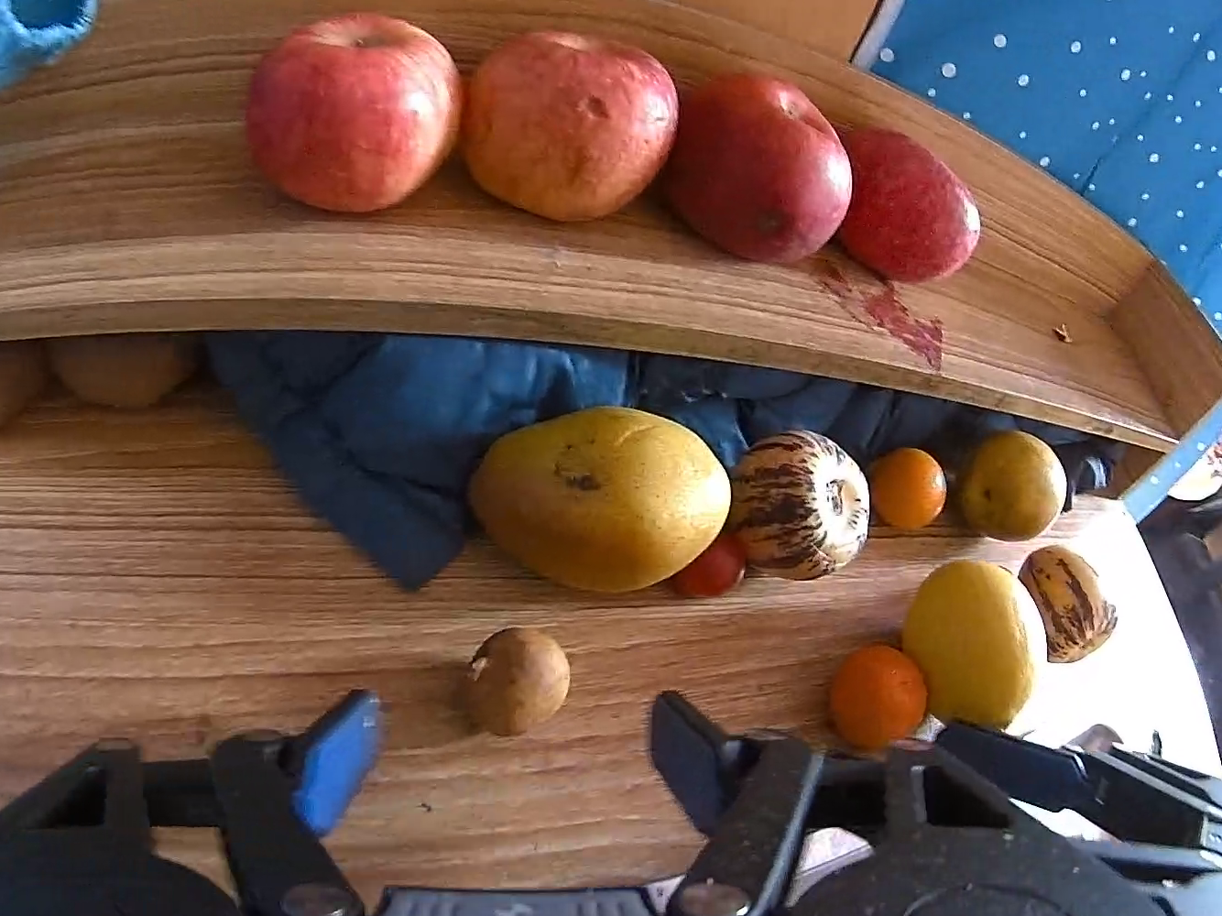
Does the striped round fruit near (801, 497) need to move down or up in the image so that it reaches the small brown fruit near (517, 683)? down
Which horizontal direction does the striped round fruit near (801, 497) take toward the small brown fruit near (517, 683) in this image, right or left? left
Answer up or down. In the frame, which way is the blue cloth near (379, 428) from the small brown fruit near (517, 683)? up
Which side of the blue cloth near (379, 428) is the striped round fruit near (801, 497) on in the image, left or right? right
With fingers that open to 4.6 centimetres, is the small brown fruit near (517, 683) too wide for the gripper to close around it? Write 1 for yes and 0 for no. 0
